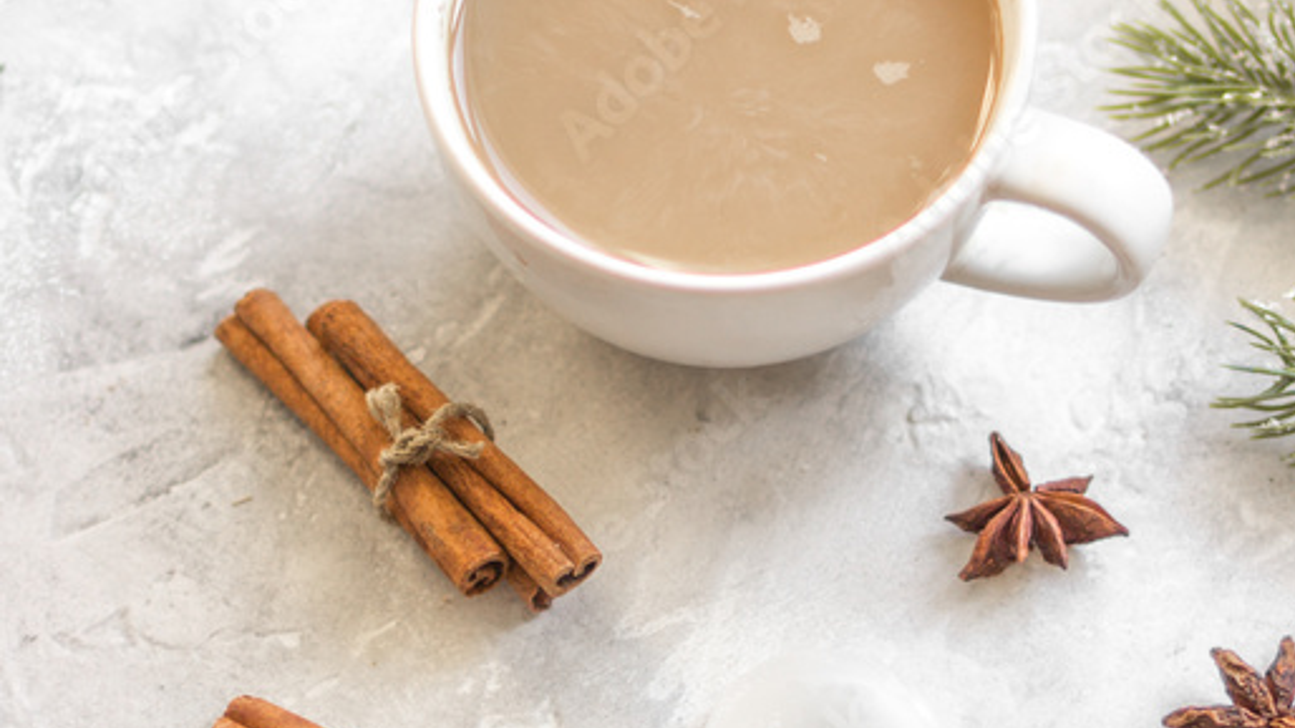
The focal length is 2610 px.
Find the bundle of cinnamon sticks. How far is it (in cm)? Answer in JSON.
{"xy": [434, 489], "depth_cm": 41.6}
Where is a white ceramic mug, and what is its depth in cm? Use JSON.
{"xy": [883, 268], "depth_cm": 37.8}
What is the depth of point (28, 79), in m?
0.440
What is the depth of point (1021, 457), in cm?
42.9
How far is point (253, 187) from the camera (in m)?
0.437
